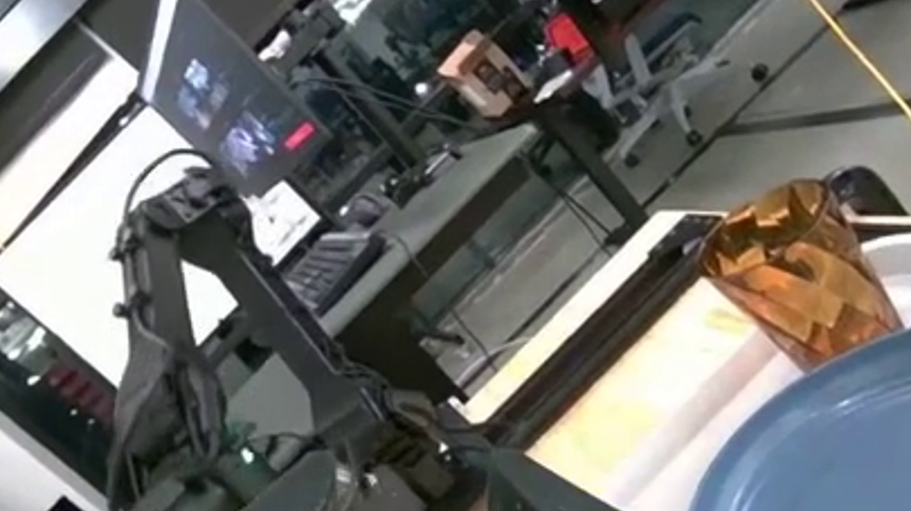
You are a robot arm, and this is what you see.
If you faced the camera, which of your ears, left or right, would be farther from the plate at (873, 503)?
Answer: right
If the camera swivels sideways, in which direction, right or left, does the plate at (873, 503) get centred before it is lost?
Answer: right
